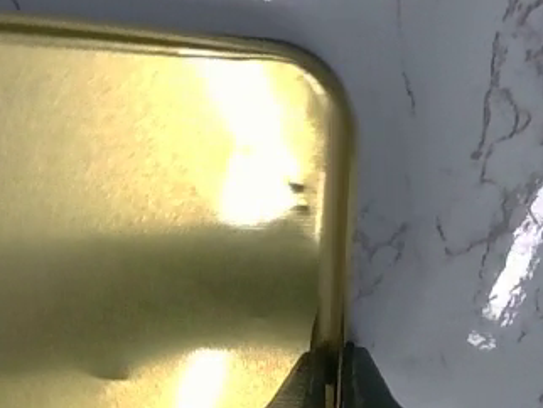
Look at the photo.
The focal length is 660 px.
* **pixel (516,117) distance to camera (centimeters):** 11.7
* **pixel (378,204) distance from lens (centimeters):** 13.0
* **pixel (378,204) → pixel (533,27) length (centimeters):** 4.2
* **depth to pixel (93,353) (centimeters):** 15.3
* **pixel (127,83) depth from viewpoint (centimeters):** 12.6
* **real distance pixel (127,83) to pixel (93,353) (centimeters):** 6.4
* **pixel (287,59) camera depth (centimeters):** 12.1
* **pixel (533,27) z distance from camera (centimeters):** 11.1
